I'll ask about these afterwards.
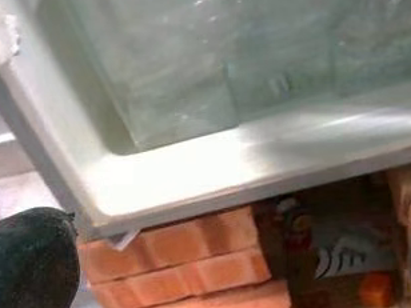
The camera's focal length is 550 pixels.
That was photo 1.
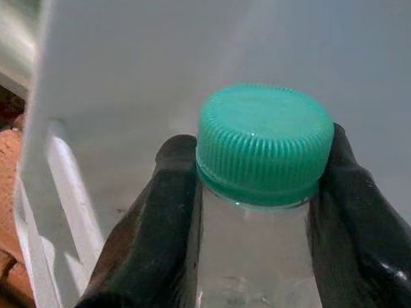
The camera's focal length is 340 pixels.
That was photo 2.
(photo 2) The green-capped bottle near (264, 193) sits 6.9 cm from the camera.
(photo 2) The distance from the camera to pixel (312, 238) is 8.1 cm.
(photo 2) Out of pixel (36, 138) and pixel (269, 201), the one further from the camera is pixel (36, 138).
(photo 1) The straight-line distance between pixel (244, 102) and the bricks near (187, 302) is 24.7 cm.
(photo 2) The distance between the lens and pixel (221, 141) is 6.9 cm.
